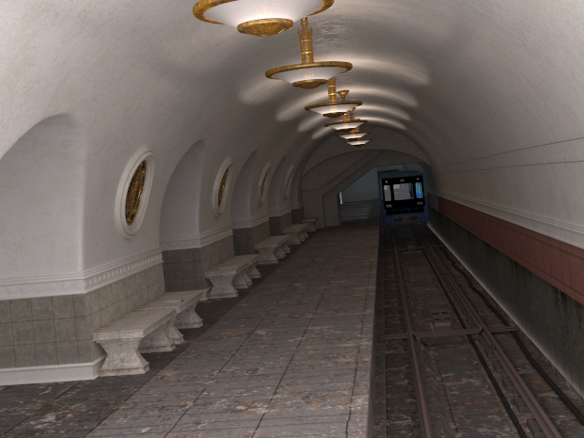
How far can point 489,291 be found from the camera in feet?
64.6

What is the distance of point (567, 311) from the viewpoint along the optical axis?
11.0m

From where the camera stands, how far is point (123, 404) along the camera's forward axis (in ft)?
26.8

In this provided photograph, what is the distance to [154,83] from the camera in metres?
9.62

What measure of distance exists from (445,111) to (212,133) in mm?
5053

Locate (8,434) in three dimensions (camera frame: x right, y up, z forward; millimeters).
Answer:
(-2516, -1916, 7467)

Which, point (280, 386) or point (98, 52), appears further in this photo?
point (280, 386)

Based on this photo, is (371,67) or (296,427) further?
(371,67)

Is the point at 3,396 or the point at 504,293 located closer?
the point at 3,396

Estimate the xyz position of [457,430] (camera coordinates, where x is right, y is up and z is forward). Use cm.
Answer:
(198, -254, 1007)

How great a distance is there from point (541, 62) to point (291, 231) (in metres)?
19.8

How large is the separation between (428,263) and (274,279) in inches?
459

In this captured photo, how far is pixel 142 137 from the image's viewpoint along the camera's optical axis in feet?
34.8

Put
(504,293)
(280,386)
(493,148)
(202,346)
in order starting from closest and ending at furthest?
(280,386) < (202,346) < (493,148) < (504,293)

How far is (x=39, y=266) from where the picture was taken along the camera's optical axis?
947 centimetres

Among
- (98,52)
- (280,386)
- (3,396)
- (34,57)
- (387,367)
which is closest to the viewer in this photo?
(34,57)

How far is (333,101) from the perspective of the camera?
14.3 m

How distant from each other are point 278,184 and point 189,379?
60.3 ft

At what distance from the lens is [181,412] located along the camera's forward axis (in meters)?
7.69

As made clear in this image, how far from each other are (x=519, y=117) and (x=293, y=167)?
60.5ft

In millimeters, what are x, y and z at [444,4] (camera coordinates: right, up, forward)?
(1510, 2131, 8212)

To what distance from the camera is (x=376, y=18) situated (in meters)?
10.1

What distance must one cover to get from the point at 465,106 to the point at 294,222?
19.7 meters
